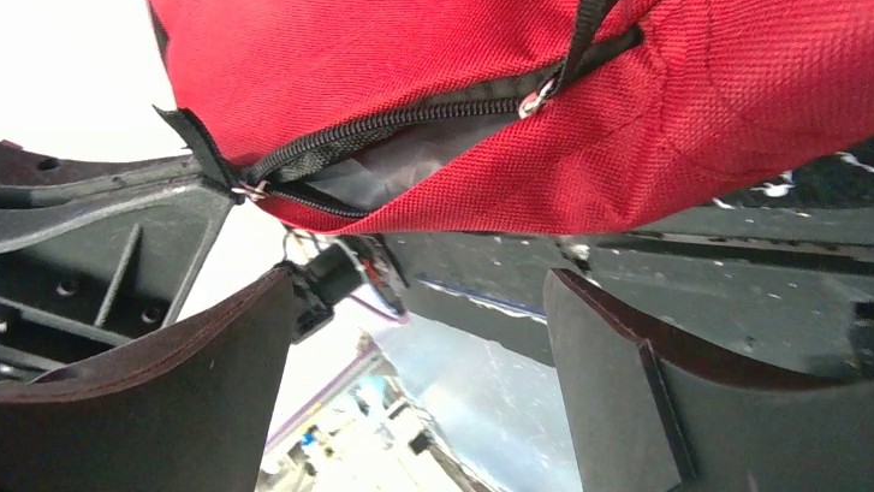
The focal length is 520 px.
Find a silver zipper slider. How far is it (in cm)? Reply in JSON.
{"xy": [537, 98], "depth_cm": 12.9}
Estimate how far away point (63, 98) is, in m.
0.73
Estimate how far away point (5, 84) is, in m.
0.70
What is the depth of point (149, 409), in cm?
7.0
